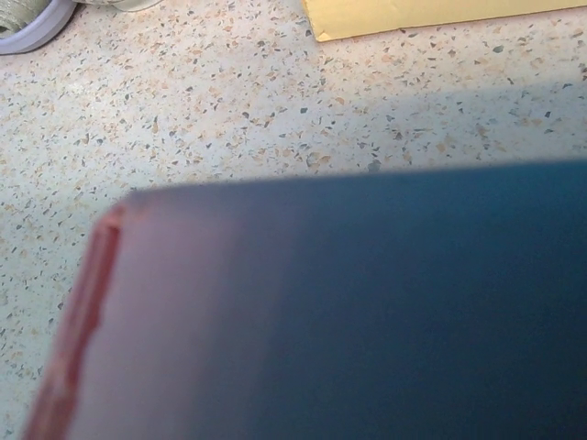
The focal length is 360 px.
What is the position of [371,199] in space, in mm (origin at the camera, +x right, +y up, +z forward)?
(27, 7, 123)

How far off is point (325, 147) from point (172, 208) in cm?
6.7

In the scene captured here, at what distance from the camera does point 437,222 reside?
0.113 metres

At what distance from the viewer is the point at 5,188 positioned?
182mm

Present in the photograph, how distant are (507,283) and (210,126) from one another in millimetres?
126

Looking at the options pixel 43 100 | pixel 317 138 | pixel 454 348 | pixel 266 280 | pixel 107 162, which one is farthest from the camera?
pixel 43 100

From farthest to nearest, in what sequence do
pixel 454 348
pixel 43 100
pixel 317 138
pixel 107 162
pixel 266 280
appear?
pixel 43 100 > pixel 107 162 > pixel 317 138 > pixel 266 280 > pixel 454 348

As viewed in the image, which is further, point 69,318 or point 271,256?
point 69,318

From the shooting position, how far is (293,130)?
0.468 ft

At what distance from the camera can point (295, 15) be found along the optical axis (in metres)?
0.163

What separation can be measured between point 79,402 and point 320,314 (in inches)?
3.70

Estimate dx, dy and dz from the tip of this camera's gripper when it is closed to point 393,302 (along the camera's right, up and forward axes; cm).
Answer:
(2.8, 1.0, 1.0)

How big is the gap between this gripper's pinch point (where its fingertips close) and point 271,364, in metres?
0.014

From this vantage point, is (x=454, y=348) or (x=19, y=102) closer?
(x=454, y=348)

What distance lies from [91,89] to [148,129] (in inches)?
2.07

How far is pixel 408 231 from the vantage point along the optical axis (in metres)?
0.114

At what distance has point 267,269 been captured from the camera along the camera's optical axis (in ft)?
0.393

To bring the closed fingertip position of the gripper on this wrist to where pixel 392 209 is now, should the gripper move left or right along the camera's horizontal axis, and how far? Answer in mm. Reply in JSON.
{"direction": "right", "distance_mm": 32}

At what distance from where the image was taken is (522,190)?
11.0cm

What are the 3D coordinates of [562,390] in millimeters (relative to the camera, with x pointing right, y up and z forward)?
(67, -42, 88)

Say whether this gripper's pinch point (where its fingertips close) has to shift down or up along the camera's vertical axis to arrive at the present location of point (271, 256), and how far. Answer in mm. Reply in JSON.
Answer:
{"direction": "up", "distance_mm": 22}

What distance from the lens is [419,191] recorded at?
120mm

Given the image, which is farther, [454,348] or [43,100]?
[43,100]

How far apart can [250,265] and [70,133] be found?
0.428ft

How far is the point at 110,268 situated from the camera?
144 mm

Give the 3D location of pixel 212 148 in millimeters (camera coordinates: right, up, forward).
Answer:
(-34, 30, 151)

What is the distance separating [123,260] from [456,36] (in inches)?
6.20
